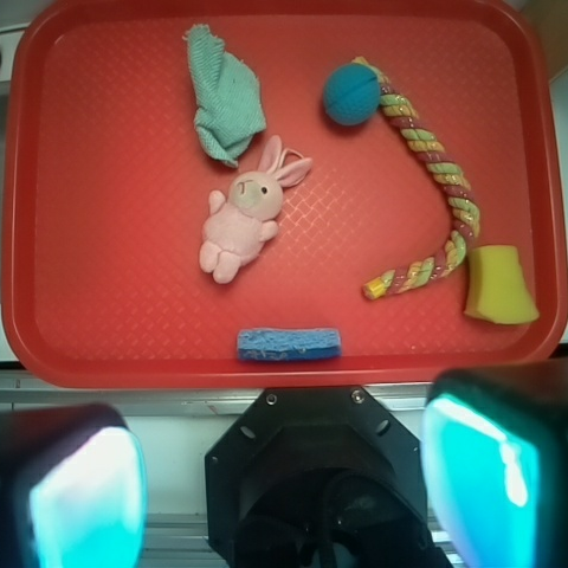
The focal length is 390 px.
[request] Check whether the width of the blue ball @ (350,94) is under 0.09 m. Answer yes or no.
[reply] Yes
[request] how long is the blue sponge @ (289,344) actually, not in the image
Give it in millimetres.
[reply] 69 mm
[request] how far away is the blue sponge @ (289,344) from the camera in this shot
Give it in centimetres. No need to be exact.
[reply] 26 cm
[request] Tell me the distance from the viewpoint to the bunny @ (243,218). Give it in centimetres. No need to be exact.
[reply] 25 cm
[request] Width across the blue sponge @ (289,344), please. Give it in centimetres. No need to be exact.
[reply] 2 cm
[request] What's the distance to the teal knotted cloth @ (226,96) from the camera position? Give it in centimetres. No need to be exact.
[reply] 25 cm
